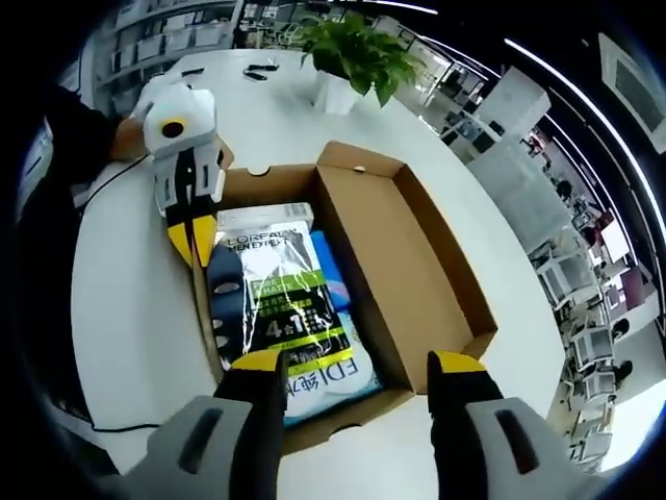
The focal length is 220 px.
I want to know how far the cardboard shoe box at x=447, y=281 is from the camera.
294 millimetres
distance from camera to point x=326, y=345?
187 millimetres
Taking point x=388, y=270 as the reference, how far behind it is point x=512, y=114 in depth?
2600 millimetres
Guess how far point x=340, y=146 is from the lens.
265 millimetres
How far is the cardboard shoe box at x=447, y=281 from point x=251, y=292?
258 millimetres
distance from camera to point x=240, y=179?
233 millimetres
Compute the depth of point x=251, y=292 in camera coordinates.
191 millimetres
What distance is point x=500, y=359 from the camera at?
340 millimetres
